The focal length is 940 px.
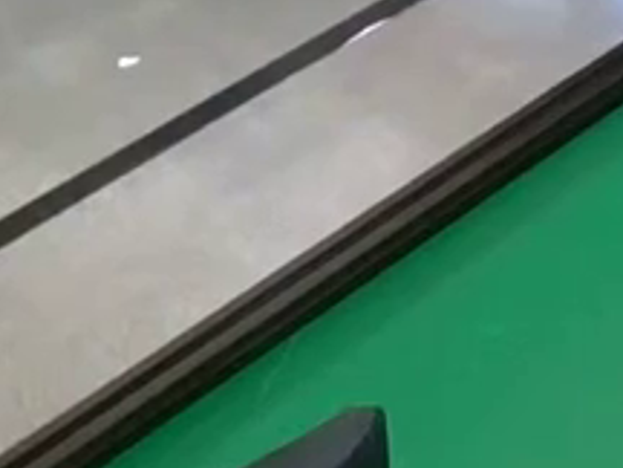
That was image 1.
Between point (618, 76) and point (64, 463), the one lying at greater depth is point (618, 76).
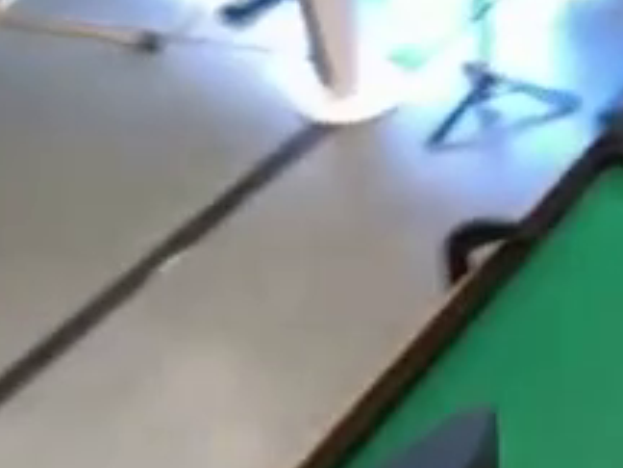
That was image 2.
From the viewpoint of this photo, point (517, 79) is 258.3 cm away.
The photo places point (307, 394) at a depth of 188.5 cm.
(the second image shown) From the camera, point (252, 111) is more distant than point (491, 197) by 49.6 cm.
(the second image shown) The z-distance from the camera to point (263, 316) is 208.6 cm.
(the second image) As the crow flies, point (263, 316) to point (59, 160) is 90.9 cm.
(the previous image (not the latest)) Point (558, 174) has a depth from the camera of 45.6 cm.
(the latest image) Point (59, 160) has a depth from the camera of 271.5 cm.
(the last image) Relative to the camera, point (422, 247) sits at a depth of 215.7 cm.
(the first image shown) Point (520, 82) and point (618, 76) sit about 138.1 cm from each other.
